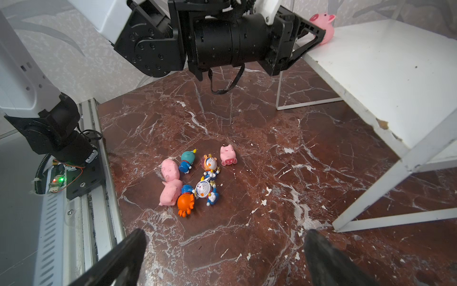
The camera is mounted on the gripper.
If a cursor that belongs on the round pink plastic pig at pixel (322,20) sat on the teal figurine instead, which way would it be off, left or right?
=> Left
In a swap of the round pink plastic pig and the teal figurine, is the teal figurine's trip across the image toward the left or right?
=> Right
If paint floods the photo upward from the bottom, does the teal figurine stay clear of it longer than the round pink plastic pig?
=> No
